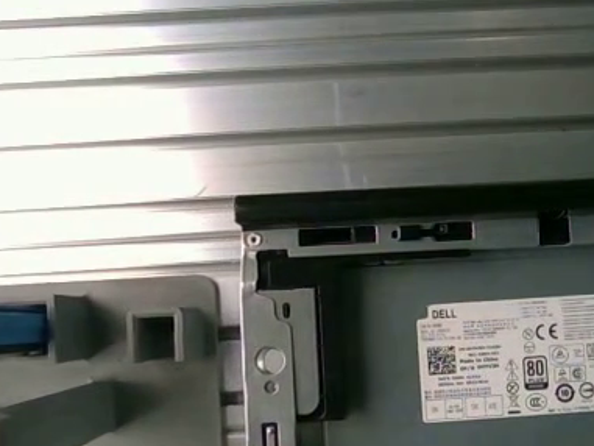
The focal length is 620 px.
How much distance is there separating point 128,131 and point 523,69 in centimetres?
24.9

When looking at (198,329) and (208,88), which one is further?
(208,88)

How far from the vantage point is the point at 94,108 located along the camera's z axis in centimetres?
40.5

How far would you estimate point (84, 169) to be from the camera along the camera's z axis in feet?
1.314

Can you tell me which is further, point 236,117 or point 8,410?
point 236,117

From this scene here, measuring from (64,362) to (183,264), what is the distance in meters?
0.091

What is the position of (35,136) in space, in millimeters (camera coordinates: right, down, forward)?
(-160, -52, 406)

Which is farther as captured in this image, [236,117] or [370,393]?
[236,117]

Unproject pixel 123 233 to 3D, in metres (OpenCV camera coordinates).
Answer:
(-0.105, 0.007, 0.393)

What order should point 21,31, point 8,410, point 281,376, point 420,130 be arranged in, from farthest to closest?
point 21,31, point 420,130, point 8,410, point 281,376

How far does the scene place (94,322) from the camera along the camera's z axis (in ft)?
1.255

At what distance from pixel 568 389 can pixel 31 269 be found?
32.1 centimetres

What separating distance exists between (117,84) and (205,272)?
0.129m

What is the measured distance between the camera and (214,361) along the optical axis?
0.374m

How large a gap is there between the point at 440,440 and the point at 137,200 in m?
0.253

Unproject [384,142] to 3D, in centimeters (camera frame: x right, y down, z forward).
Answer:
(5.5, -4.9, 38.6)

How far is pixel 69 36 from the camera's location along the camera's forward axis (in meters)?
0.413

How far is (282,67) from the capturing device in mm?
398

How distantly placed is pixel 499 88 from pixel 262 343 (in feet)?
0.842

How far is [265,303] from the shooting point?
209 mm

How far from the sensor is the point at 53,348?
0.343 meters

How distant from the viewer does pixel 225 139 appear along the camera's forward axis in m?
0.395

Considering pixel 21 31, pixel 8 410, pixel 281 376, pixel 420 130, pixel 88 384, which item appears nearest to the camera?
pixel 281 376
